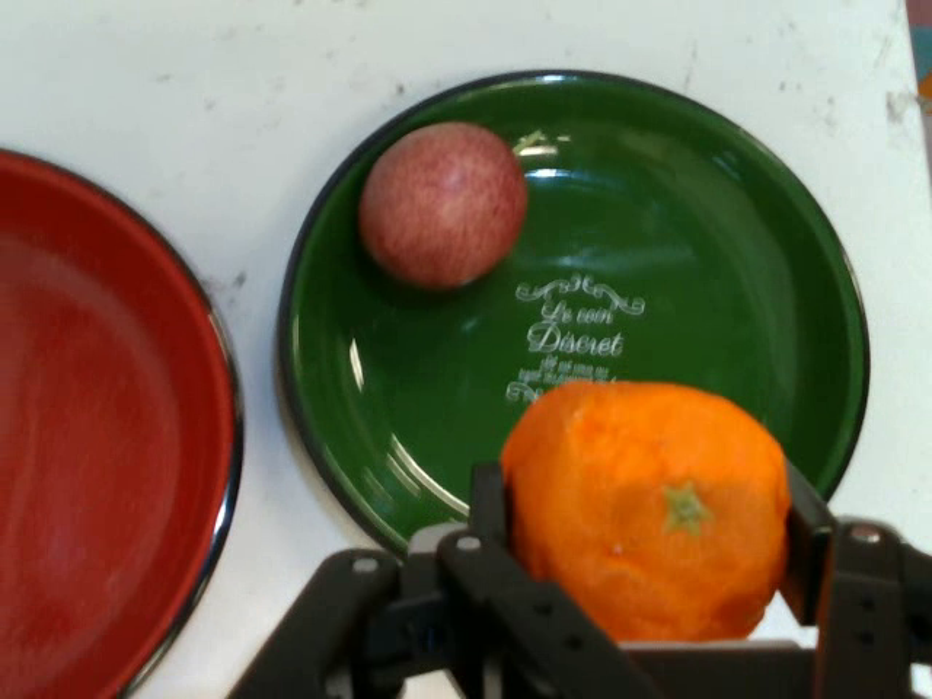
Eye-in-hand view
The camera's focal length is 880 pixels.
Is the dark red round fruit more than 1.2 inches wide, edge to edge?
=> Yes.
Length of the straight line joining the red plate near (88, 436) and the orange tangerine near (644, 508)? No need to be exact.
=> Approx. 10 inches.
How far is the dark red round fruit from where the picture was taken? No need to be exact.
=> Approx. 13 inches.
